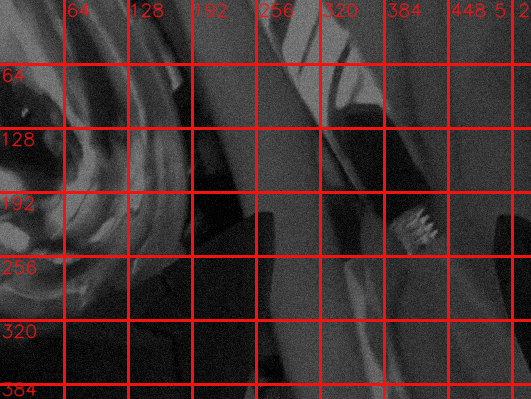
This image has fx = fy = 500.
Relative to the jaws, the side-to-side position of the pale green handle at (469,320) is 2.6 centimetres right.
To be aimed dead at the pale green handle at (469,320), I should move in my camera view down.
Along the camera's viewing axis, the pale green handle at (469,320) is 13.7 centimetres out.
